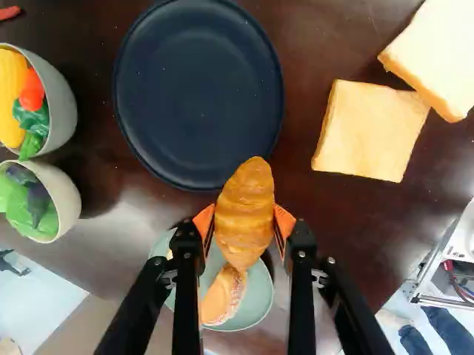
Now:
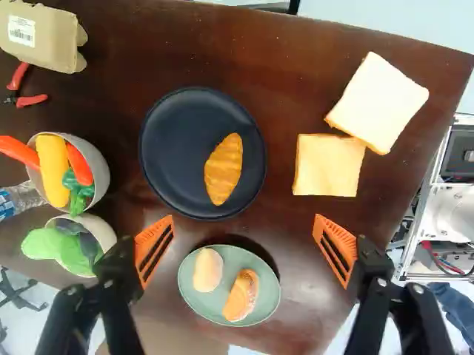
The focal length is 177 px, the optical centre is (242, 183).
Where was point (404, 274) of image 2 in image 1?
[417, 295]
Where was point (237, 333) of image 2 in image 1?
[212, 336]
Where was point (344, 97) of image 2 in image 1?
[413, 24]
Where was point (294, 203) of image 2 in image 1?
[310, 185]
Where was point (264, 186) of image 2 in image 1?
[274, 155]
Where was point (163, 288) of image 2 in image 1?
[131, 269]
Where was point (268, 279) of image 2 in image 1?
[260, 281]
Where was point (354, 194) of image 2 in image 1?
[399, 179]
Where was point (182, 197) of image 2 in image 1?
[163, 156]
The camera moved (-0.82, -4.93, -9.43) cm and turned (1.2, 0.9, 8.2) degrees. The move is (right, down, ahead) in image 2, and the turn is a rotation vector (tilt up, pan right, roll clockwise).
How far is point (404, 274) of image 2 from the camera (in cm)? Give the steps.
Match in image 1: (417, 295)
Lens distortion: too large to triangulate
Depth ≈ 59.1 cm
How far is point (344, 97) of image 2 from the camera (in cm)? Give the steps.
Match in image 1: (413, 24)
Lens distortion: too large to triangulate
Depth ≈ 26.7 cm
